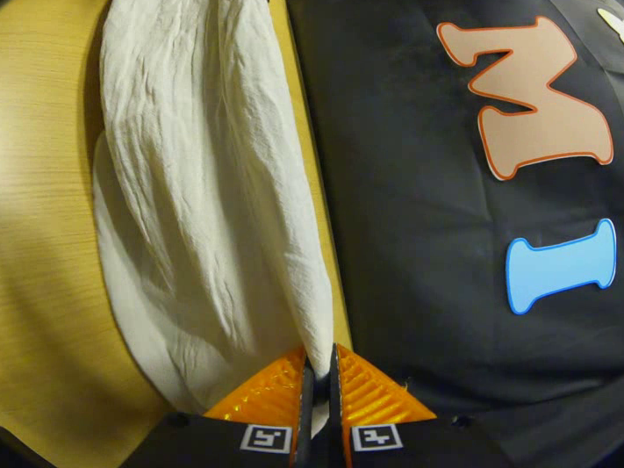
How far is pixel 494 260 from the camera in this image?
1.527 feet

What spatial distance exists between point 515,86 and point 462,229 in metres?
0.357

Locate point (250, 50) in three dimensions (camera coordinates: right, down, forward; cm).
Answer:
(-3.0, -10.0, 10.7)

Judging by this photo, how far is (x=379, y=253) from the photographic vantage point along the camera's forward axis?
56.6cm

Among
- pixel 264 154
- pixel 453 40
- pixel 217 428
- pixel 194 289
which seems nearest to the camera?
pixel 217 428

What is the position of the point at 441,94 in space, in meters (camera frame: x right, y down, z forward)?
(0.257, -0.316, 0.458)

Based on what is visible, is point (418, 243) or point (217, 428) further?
point (418, 243)

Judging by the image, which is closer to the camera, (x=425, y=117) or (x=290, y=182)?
(x=290, y=182)

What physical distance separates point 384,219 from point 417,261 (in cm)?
11.6

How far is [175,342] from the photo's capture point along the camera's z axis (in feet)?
0.525

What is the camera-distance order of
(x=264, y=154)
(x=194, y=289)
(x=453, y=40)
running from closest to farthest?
(x=264, y=154), (x=194, y=289), (x=453, y=40)

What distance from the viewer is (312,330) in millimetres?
122

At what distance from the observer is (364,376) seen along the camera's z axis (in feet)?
0.350

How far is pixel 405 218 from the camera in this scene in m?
0.539

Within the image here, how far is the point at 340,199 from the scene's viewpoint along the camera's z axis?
1.973 feet

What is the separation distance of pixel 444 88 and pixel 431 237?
0.347 meters

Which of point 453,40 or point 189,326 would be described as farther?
point 453,40

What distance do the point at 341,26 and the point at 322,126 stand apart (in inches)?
11.59

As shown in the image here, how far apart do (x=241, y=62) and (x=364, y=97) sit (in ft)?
1.672

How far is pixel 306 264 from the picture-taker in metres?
0.124

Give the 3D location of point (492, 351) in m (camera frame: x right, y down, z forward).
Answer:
(0.387, 0.291, 0.469)

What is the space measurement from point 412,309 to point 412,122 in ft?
1.429

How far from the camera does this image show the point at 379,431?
0.062 metres
